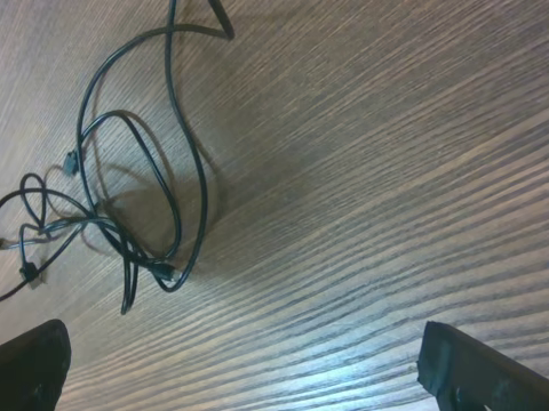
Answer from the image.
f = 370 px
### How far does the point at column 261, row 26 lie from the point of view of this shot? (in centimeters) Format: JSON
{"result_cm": 18.6}

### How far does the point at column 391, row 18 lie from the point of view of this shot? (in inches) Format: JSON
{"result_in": 6.3}

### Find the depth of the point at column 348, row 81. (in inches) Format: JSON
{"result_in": 6.9}

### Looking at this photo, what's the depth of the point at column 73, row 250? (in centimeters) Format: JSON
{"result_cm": 31.6}

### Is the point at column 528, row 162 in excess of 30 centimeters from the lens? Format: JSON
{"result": false}

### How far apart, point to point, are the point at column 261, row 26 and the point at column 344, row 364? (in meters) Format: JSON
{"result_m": 0.190}

